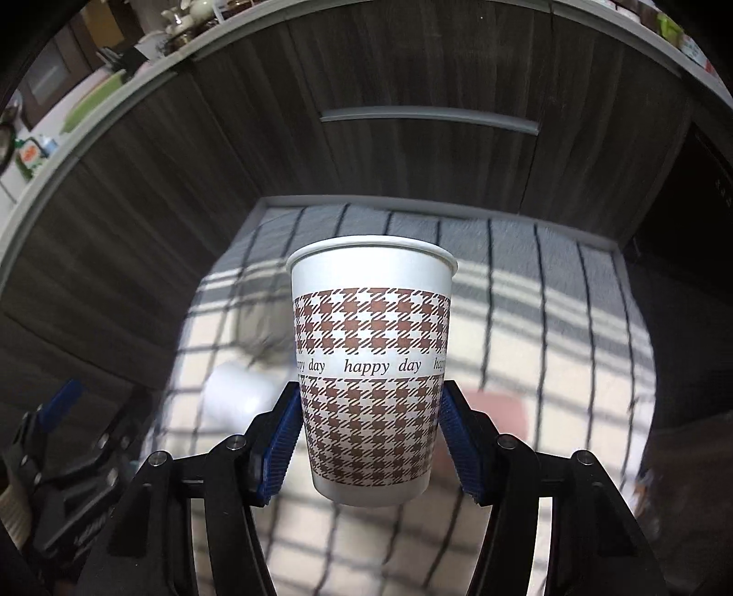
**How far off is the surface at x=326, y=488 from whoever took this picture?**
That's 9.2 cm.

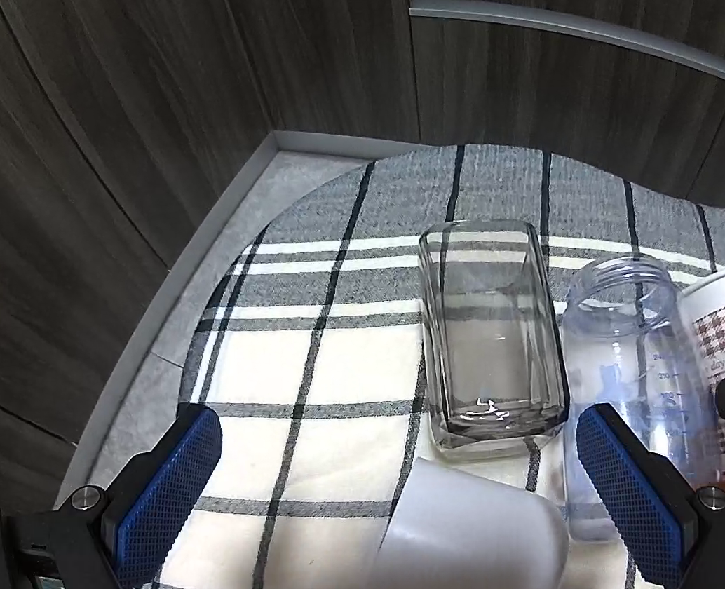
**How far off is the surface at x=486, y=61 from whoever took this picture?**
That's 65.7 cm.

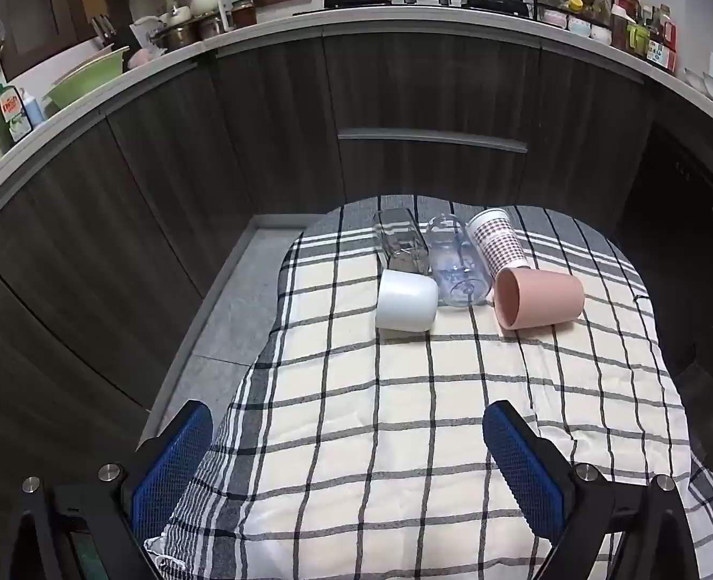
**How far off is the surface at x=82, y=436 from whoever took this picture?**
That's 48.3 cm.

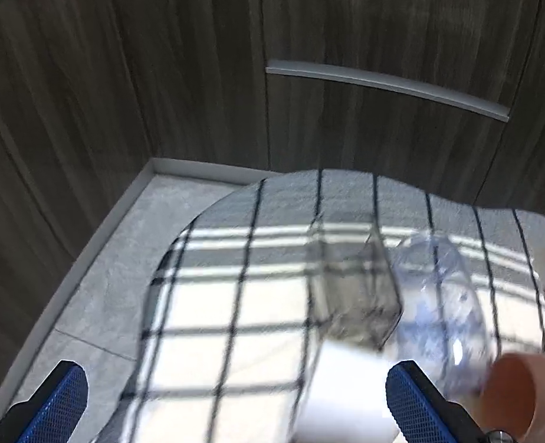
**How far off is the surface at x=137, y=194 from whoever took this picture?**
That's 106.8 cm.

